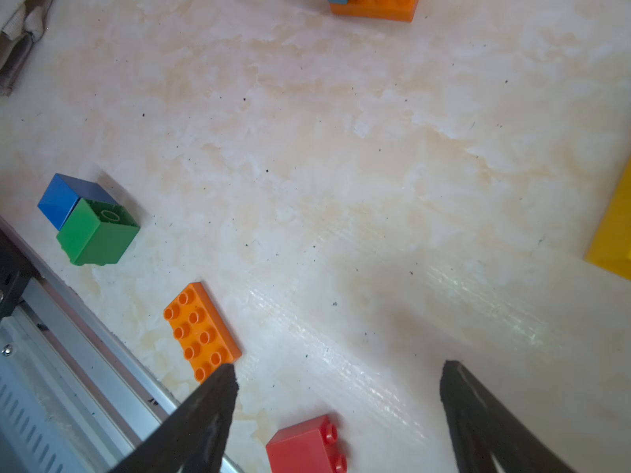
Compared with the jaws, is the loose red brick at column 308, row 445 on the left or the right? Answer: left
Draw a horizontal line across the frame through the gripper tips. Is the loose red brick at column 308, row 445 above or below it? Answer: below
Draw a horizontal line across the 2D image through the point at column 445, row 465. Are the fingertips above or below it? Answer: above
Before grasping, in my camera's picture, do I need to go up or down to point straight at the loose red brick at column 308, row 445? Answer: down
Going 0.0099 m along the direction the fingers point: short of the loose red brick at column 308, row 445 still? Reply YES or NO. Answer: YES
